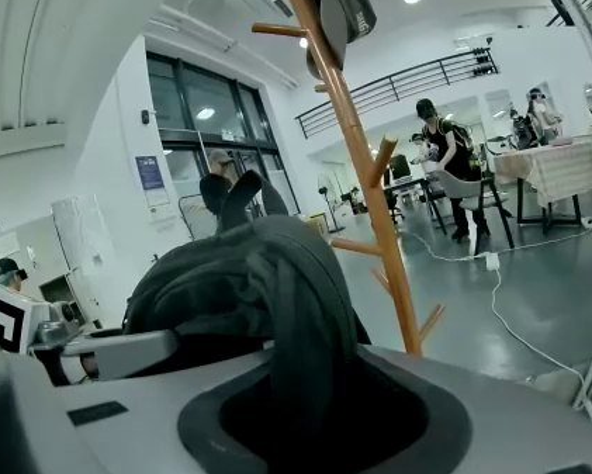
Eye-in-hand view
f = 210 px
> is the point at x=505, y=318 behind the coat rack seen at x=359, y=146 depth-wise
Yes.
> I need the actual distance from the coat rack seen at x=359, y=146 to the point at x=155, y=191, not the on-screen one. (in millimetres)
2883 millimetres.
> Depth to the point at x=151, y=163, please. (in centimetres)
245.6 centimetres.
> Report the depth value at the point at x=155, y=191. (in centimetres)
245.2 centimetres.
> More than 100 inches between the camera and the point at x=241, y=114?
Yes.
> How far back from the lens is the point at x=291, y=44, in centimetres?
416.3 centimetres.
